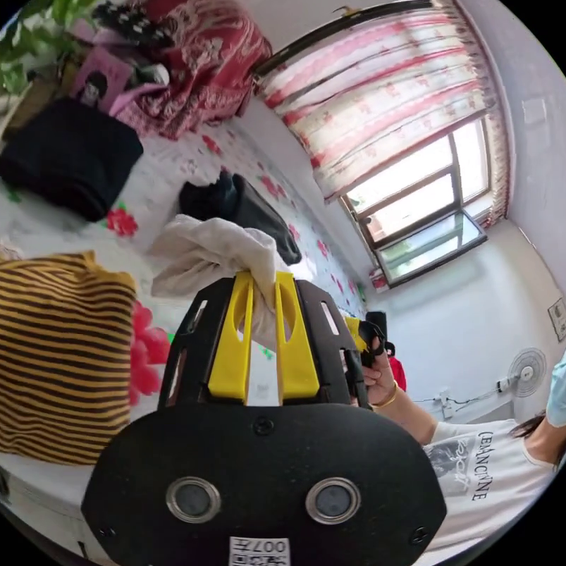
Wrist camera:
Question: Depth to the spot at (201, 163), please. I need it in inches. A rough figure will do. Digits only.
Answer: 38

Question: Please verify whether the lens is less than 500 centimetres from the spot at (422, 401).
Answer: Yep.

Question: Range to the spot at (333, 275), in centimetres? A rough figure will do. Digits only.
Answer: 237

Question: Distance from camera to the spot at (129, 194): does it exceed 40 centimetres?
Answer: Yep.

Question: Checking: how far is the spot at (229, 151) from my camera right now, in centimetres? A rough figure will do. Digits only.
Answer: 131

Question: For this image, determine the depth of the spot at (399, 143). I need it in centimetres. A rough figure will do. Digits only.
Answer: 172

